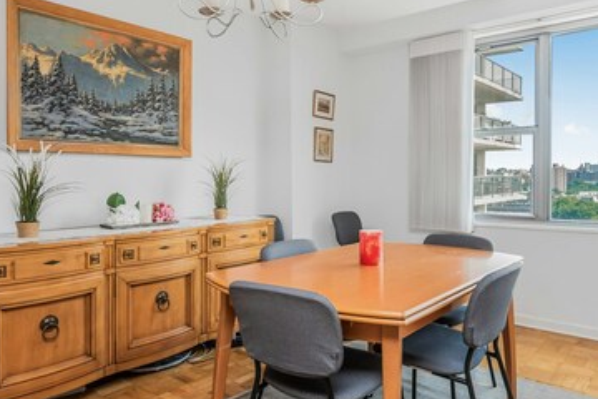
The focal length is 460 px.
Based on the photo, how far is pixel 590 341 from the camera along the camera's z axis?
133 inches

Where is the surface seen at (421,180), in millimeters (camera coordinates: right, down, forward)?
(1129, -179, 4174)

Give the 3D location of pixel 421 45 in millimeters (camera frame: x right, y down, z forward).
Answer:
(1102, -1375, 4044)

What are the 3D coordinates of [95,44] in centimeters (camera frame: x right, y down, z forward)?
(-130, -101, 306)

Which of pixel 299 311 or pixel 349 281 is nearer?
pixel 299 311

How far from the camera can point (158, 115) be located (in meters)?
3.39

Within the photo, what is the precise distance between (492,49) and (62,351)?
3.94m

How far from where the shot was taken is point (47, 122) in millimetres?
2858

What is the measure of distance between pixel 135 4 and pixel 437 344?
116 inches

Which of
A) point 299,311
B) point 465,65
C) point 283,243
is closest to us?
point 299,311

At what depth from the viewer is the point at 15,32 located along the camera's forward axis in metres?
2.70

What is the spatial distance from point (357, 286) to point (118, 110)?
220cm

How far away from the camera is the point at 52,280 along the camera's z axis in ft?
8.04

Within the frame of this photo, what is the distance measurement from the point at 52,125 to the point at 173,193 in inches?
37.6

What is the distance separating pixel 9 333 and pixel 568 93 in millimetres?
4117

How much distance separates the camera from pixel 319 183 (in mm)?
4414

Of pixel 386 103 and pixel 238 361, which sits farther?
pixel 386 103

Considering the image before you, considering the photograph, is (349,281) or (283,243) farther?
(283,243)

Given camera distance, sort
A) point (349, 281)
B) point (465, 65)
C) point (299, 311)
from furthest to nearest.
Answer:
point (465, 65)
point (349, 281)
point (299, 311)

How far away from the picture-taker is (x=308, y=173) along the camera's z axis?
4282mm

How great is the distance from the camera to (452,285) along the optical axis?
1.80m

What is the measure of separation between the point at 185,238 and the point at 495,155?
2761mm

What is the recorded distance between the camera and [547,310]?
3616 mm
